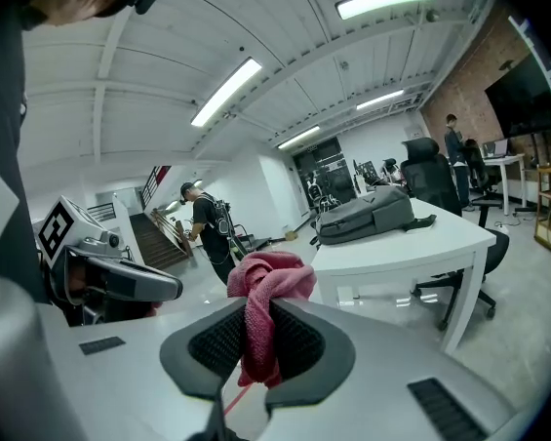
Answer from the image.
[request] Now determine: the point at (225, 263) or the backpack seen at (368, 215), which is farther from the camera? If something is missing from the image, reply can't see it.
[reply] point at (225, 263)
